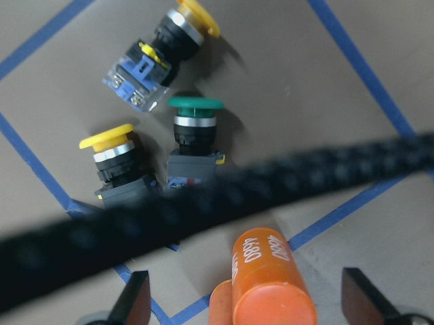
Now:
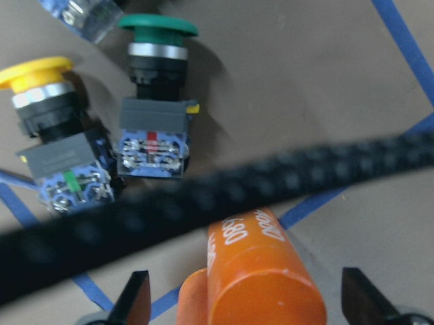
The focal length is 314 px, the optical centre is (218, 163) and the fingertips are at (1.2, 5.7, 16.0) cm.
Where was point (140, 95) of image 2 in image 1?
[182, 151]
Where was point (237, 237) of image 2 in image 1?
[253, 257]
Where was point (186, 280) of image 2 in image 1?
[215, 288]
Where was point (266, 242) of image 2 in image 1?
[275, 262]
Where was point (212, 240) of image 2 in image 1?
[235, 258]
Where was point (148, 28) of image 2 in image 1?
[188, 108]
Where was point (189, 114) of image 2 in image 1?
[217, 165]
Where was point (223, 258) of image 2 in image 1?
[243, 273]
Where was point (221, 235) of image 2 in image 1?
[242, 255]
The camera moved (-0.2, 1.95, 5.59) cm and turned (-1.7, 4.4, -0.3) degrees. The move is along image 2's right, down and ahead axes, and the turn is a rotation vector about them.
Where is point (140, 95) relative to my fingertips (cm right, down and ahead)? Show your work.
Match in image 1: (182, 151)
Lens distortion: small
Corrected for the turn = (182, 151) rotated by (1.7, -4.4, 0.3) degrees = (157, 141)
Disparity in y = 141 - 95 = 46 px
Pixels from centre = 141 - 163 = -22 px
Depth = (focal length * move down - pixels from centre * move ahead) / disparity = (314 * 1.95 - (-22) * 5.59) / 46 = (612.3 - (-122.98)) / 46 = 735.28 / 46 = 16.0 cm
Right of the camera = (x - centre x) * depth / focal length = (140 - 218) * 16.0 / 314 = -4.0 cm
Down from the camera = (y - centre y) * depth / focal length = (95 - 163) * 16.0 / 314 = -3.5 cm
Offset = (right, down, depth) - fingertips = (-4.0, -3.5, 16.0) - (1.2, 5.7, 16.0) = (-5.2, -9.2, 0.0) cm
Between the fingers? no
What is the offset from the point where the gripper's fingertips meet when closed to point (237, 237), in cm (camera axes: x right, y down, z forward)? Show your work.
Match in image 1: (253, 257)
Lens distortion: small
Corrected for the turn = (253, 257) rotated by (1.7, -4.4, 0.3) degrees = (228, 247)
Disparity in y = 247 - 237 = 10 px
Pixels from centre = 247 - 163 = 84 px
Depth = (focal length * move down - pixels from centre * move ahead) / disparity = (314 * 1.95 - 84 * 5.59) / 10 = (612.3 - 469.56) / 10 = 142.74 / 10 = 14.3 cm
Right of the camera = (x - centre x) * depth / focal length = (237 - 218) * 14.3 / 314 = 0.9 cm
Down from the camera = (y - centre y) * depth / focal length = (237 - 163) * 14.3 / 314 = 3.4 cm
Offset = (right, down, depth) - fingertips = (0.9, 3.4, 14.3) - (1.2, 5.7, 16.0) = (-0.3, -2.3, -1.7) cm
Between the fingers? no
